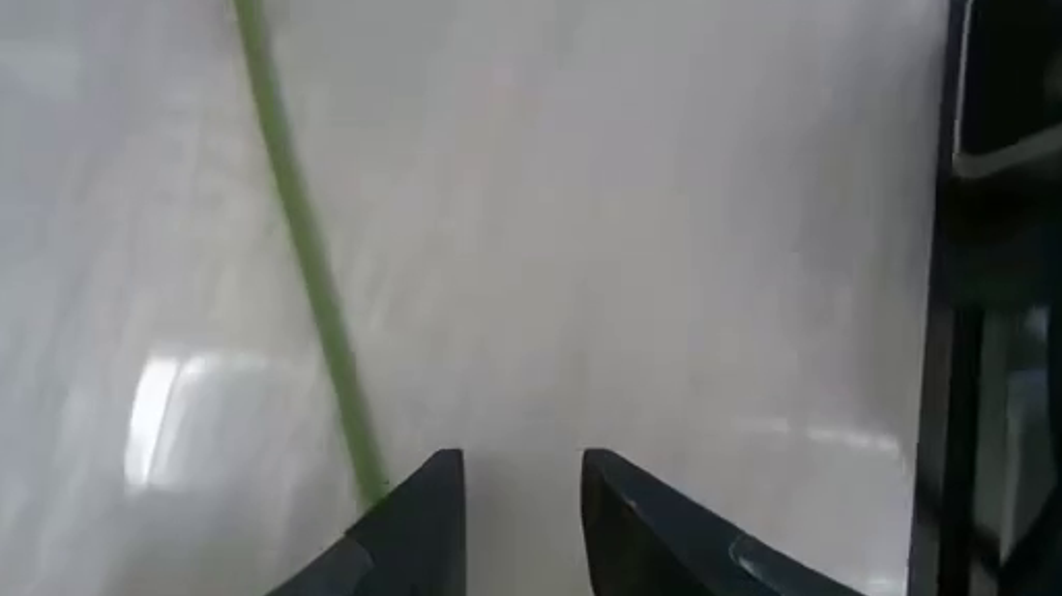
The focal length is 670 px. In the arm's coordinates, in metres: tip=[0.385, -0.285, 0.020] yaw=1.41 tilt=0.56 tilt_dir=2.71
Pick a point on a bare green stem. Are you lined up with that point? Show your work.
Bare green stem: at (301, 239)
Going straight down, the gripper lands at: (496, 484)
Error right in the picture ≈ -0.039 m
Error up in the picture ≈ 0.047 m
Picture right, in the arm's axes = (cos(yaw), sin(yaw)) = (cos(1.41), sin(1.41)) = (0.160, 0.987)
Picture up, in the arm's axes = (-sin(yaw), cos(yaw)) = (-0.987, 0.160)
Move = error right × picture right + error up × picture up = -0.039 × (0.160, 0.987) + 0.047 × (-0.987, 0.160) = (-0.053, -0.031) m
New position = tip + move = (0.385, -0.285) + (-0.053, -0.031) = (0.332, -0.316) m
Length of the move = √((-0.053)² + (-0.031)²) = 0.061 m
Lined up (within 0.02 m)? 0.061 ≥ 0.02, so no
